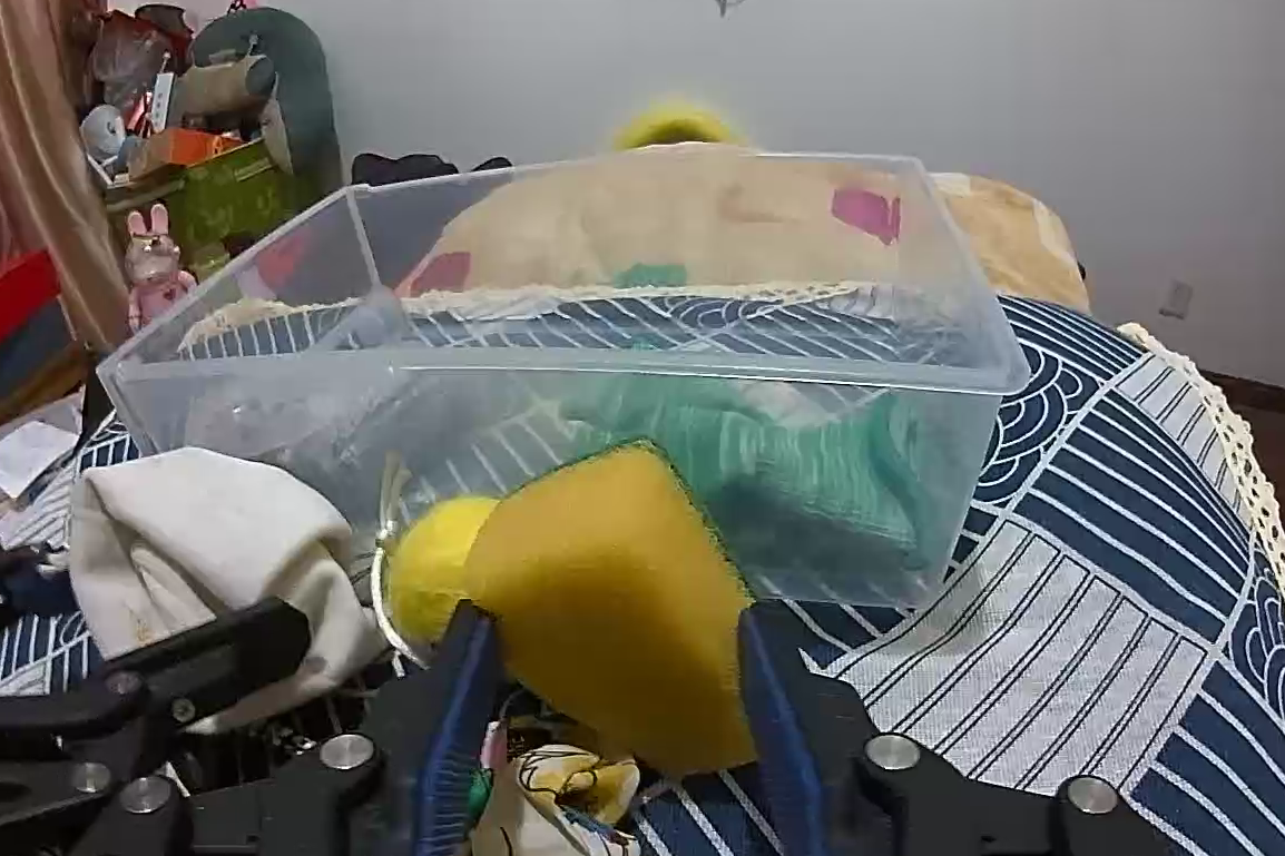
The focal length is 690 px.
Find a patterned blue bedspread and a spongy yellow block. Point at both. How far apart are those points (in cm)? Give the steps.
Patterned blue bedspread: at (1134, 564), depth ≈ 14.0 cm
Spongy yellow block: at (621, 598), depth ≈ 10.0 cm
Offset across the image ≈ 13.4 cm
Depth offset = 14.0 - 10.0 = 4.0 cm
Straight-line distance = √(offset across the image² + depth offset²) = √(13.4² + 4.0²) = 14.0 cm
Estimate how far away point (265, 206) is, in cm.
145.6
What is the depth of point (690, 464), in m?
0.144
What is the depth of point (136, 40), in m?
1.282
